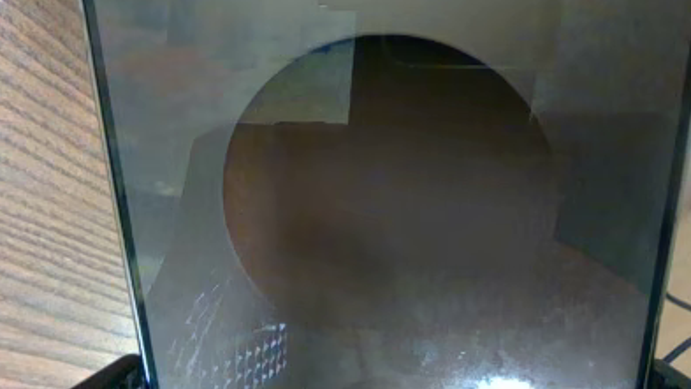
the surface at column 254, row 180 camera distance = 80 millimetres
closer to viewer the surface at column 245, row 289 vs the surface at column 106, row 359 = The surface at column 245, row 289
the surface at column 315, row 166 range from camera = 78 millimetres
